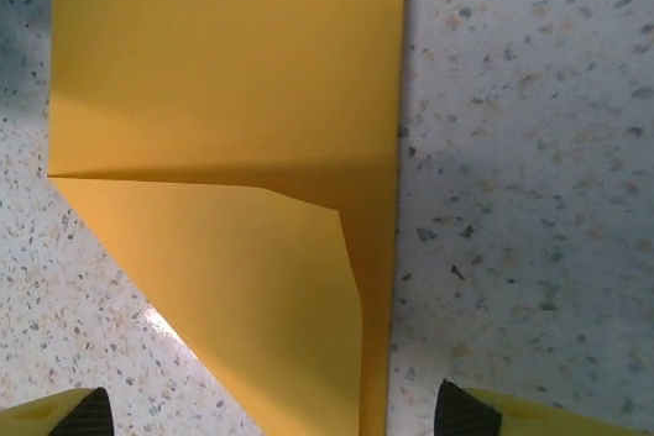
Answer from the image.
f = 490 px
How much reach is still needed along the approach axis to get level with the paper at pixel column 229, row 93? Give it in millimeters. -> 75 mm.
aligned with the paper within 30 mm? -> No.
